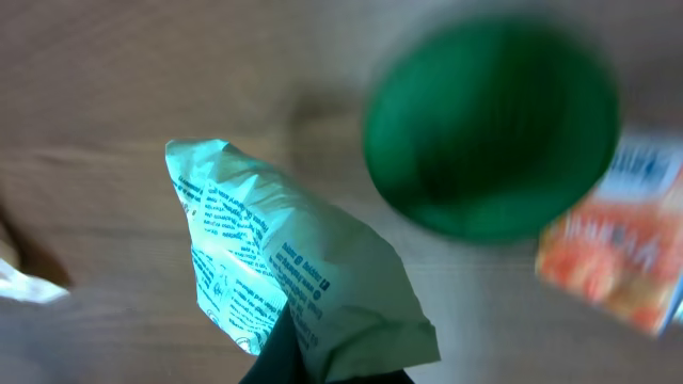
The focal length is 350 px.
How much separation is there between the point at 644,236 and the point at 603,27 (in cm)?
8.6

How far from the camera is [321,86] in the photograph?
189 millimetres

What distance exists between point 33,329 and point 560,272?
0.556 meters

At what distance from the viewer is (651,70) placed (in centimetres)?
14.2

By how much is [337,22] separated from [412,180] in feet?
0.356

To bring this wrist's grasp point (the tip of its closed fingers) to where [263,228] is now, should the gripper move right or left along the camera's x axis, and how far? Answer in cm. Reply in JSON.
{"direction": "left", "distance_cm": 1.9}

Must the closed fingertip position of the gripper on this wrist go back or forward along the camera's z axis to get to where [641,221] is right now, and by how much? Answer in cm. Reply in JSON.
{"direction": "forward", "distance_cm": 3.4}

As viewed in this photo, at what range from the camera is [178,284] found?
0.295 metres

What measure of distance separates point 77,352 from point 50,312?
0.196 feet

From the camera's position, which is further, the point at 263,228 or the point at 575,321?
the point at 575,321

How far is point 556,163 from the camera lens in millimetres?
91

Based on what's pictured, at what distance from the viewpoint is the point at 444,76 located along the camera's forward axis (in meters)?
0.092

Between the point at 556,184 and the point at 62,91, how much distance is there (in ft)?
1.022

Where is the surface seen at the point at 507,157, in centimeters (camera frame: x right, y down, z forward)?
(4.6, -0.9, 9.4)

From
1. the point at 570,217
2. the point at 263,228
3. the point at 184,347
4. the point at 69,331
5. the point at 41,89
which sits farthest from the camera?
the point at 69,331

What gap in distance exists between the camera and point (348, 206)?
212 millimetres

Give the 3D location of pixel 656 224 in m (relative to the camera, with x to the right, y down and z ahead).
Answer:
(0.117, 0.012, 0.126)

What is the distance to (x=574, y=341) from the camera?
20.1 cm

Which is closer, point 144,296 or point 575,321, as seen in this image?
point 575,321

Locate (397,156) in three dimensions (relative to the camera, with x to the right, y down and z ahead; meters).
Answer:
(0.018, -0.010, 0.104)

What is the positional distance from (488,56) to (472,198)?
0.039 meters

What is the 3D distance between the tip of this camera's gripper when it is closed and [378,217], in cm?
11.8

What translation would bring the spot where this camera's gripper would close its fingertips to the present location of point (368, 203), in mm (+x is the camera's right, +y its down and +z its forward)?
(18, -27, 113)

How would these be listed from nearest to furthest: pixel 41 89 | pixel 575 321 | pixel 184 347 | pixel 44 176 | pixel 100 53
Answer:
pixel 575 321
pixel 100 53
pixel 41 89
pixel 44 176
pixel 184 347

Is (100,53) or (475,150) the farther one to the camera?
(100,53)

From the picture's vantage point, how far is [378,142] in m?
0.104

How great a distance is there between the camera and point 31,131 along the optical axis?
277 millimetres
